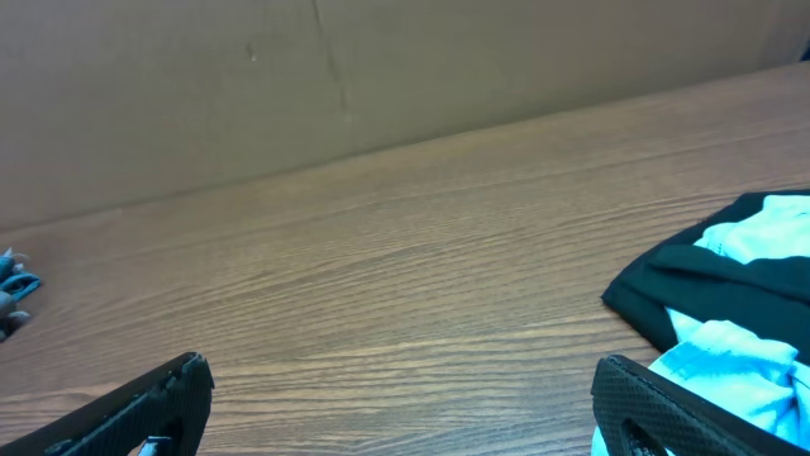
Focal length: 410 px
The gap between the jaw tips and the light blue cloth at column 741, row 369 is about 21 centimetres.
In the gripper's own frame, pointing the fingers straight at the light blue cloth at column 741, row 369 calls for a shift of 17 centimetres right and 8 centimetres down.
